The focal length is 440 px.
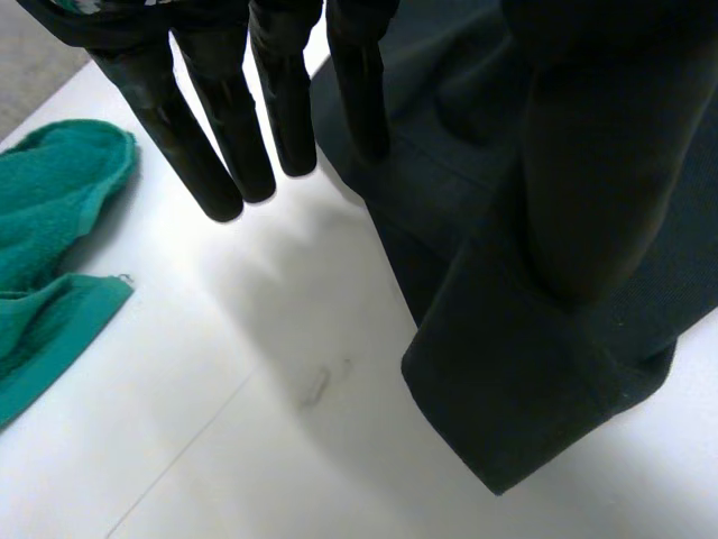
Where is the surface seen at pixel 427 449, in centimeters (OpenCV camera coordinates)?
(2.4, 6.3, 15.6)

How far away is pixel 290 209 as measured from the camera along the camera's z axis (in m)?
0.239

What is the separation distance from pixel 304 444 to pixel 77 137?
288 mm

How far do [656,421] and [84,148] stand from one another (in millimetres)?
357

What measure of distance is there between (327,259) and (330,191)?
1.69 inches

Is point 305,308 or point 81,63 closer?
point 305,308

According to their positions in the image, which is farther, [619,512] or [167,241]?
[167,241]

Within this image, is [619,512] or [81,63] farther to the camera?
[81,63]

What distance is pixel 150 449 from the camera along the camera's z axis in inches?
7.63

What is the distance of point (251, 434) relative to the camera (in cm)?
18.2

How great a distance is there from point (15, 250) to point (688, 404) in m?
0.328

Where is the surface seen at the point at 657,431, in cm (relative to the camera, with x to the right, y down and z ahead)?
(9.0, 4.8, 13.2)

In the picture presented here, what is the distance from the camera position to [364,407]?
0.558 ft

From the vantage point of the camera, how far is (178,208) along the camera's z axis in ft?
0.900

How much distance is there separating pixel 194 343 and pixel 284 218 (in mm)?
78

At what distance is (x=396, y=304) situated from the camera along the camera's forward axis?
0.606ft

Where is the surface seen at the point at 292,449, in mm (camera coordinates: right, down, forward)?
(-27, 70, 173)

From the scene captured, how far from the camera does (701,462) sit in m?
0.126

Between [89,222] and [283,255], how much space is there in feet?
0.421

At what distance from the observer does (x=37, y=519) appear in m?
0.193

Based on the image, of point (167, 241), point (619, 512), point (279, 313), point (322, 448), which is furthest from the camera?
point (167, 241)

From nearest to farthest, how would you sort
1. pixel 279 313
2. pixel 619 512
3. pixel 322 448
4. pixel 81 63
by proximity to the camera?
pixel 619 512, pixel 322 448, pixel 279 313, pixel 81 63

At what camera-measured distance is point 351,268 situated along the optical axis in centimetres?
20.3
